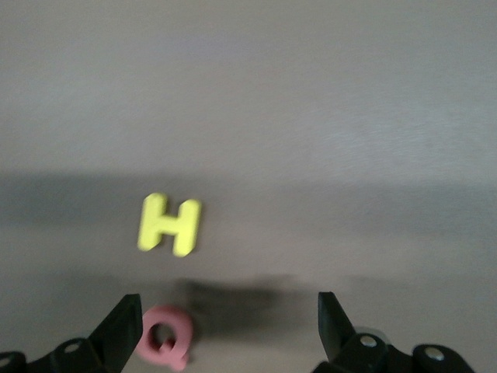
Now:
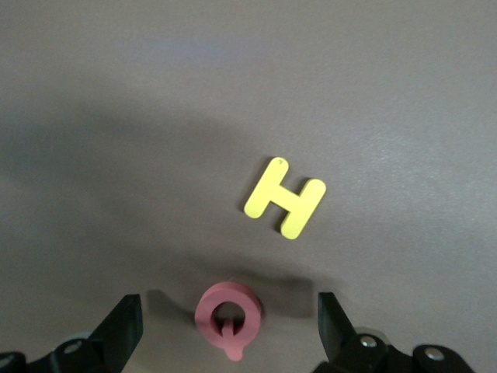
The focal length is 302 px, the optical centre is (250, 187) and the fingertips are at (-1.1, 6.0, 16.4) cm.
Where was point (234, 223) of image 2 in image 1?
[137, 259]
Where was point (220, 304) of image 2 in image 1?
[153, 325]
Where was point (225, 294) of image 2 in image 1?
[157, 317]
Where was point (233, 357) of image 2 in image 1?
[176, 369]
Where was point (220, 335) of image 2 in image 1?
[162, 353]
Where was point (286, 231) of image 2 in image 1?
[179, 251]
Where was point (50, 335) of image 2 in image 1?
out of view
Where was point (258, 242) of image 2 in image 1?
[164, 267]
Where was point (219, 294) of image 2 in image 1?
[151, 317]
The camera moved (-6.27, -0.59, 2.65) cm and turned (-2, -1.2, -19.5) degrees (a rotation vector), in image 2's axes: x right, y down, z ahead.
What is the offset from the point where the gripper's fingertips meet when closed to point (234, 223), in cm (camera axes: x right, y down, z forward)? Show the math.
In image 1: (137, 259)
Lens distortion: small
Without the rotation = (137, 259) rotated by (2, 1.2, 19.5) degrees = (129, 208)
Disparity in x = 129 - 234 = -105 px
Pixels from centre = 129 - 250 = -121 px
Depth = (focal length × move right - pixels from centre × move ahead) / disparity = (302 × (-6.27) - (-121) × 2.65) / (-105) = (-1893.54 - (-320.65)) / (-105) = -1572.89 / (-105) = 15.0 cm
Right of the camera = (x - centre x) × depth / focal length = (234 - 250) × 15.0 / 302 = -0.8 cm
Down from the camera = (y - centre y) × depth / focal length = (223 - 187) × 15.0 / 302 = 1.8 cm
From the fingertips = (right, down, depth) - fingertips = (-0.8, 1.8, 15.0) - (-1.1, 6.0, 16.4) = (0.3, -4.2, -1.4) cm
If I closed now, would that point be between the fingertips? no
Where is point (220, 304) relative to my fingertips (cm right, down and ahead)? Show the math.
In image 1: (153, 325)
Lens distortion: small
Without the rotation = (153, 325) rotated by (2, 1.2, 19.5) degrees = (123, 273)
Disparity in x = 123 - 220 = -97 px
Pixels from centre = 123 - 250 = -127 px
Depth = (focal length × move right - pixels from centre × move ahead) / disparity = (302 × (-6.27) - (-127) × 2.65) / (-97) = (-1893.54 - (-336.55)) / (-97) = -1556.99 / (-97) = 16.1 cm
Right of the camera = (x - centre x) × depth / focal length = (220 - 250) × 16.1 / 302 = -1.6 cm
Down from the camera = (y - centre y) × depth / focal length = (304 - 187) × 16.1 / 302 = 6.2 cm
From the fingertips = (right, down, depth) - fingertips = (-1.6, 6.2, 16.1) - (-1.1, 6.0, 16.4) = (-0.5, 0.2, -0.3) cm
If I closed now, would that point be between the fingertips? yes
